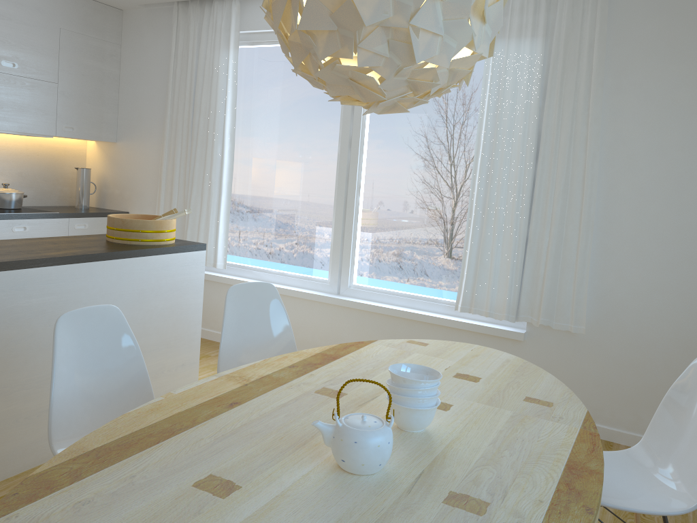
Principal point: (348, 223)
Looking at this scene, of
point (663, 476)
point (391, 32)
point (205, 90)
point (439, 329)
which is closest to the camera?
point (391, 32)

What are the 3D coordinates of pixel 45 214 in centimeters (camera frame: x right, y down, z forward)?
(-232, -7, 460)

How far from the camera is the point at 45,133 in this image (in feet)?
15.6

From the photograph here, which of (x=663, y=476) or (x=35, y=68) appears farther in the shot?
(x=35, y=68)

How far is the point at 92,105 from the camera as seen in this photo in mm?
5097

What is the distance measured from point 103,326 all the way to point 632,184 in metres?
2.84

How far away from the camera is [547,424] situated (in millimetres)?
1780

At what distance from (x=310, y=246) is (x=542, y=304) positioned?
1773mm

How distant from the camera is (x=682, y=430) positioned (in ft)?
6.76

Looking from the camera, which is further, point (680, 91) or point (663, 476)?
point (680, 91)

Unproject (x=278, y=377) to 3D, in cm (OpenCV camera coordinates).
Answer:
(-23, 51, 200)

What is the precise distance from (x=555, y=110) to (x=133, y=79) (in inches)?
141

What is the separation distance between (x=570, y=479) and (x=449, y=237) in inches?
104

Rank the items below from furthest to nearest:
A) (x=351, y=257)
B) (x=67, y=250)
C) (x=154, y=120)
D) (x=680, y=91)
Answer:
(x=154, y=120)
(x=351, y=257)
(x=680, y=91)
(x=67, y=250)

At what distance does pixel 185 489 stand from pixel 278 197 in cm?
349

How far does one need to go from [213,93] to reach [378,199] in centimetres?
159

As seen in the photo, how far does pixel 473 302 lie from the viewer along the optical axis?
374 cm

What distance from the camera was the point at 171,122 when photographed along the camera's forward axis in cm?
497

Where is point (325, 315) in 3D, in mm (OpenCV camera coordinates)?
(-166, 671, 4387)

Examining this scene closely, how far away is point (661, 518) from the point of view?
2.69m

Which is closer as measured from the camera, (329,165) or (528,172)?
(528,172)

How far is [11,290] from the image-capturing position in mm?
2529

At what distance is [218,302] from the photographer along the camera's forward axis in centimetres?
486
